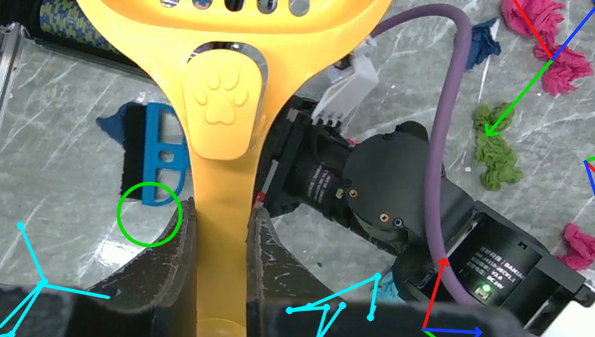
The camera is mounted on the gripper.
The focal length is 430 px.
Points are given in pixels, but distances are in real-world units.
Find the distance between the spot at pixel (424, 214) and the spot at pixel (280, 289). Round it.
0.17 m
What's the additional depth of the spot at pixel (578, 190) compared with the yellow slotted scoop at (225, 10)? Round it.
0.40 m
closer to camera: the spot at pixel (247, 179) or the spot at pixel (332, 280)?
the spot at pixel (247, 179)
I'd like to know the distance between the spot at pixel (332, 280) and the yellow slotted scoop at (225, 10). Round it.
0.40 m
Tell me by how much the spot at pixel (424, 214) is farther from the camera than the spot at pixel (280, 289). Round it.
0.16 m
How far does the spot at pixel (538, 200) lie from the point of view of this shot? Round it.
0.53 m
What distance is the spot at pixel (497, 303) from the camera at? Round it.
0.28 m
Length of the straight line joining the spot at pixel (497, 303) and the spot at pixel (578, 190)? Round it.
0.33 m
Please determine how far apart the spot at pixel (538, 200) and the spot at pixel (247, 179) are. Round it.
0.50 m
